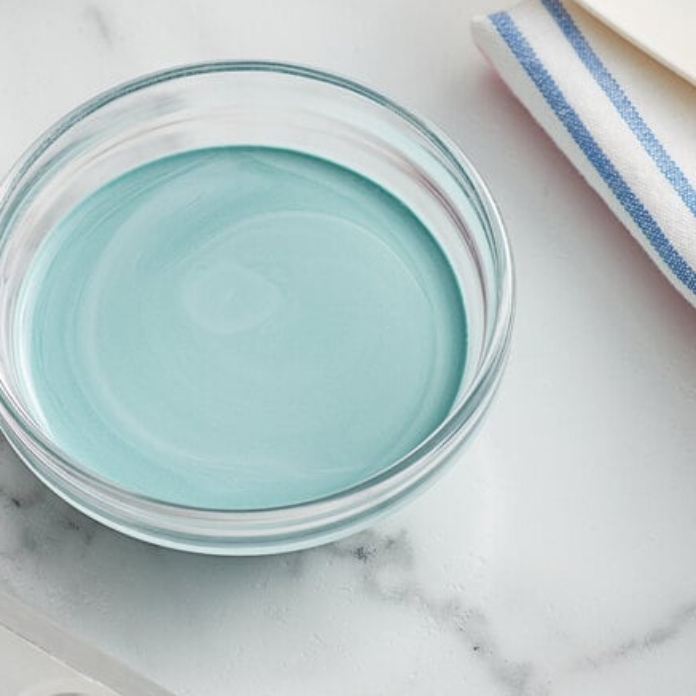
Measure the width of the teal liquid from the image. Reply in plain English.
For the teal liquid, the width is 3.0 in.
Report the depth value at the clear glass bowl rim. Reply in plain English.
In camera coordinates, the clear glass bowl rim has a depth of 19.0 in.
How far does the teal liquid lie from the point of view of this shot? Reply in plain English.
The depth of the teal liquid is 20.4 in.
